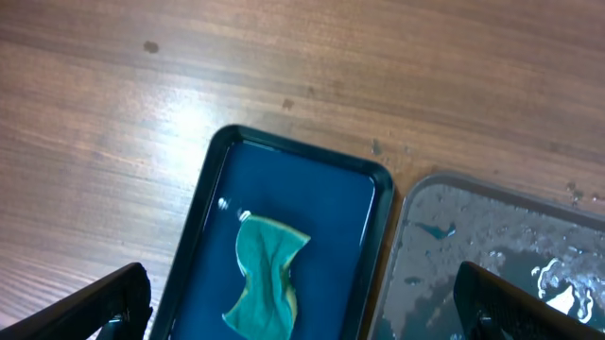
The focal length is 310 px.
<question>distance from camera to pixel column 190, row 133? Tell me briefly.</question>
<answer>About 34.7 centimeters from the camera.</answer>
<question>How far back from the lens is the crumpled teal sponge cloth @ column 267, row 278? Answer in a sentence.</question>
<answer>The depth is 29.7 centimeters.</answer>
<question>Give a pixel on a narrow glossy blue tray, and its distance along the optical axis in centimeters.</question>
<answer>column 350, row 237, 33.0 centimeters</answer>
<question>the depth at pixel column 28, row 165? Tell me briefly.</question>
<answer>Approximately 34.1 centimeters.</answer>
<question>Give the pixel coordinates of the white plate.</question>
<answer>I don't see the white plate anywhere in the frame.</answer>
